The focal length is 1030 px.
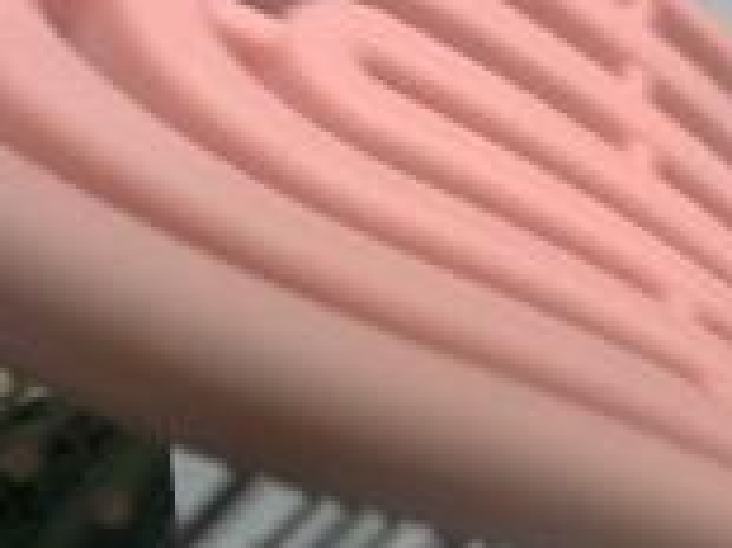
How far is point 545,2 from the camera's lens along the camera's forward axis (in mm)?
71

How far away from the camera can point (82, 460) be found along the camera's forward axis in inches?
3.61

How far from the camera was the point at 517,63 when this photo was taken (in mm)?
65

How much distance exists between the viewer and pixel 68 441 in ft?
0.302

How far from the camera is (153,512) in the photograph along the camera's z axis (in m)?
0.101

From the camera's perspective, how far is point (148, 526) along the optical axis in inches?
3.96
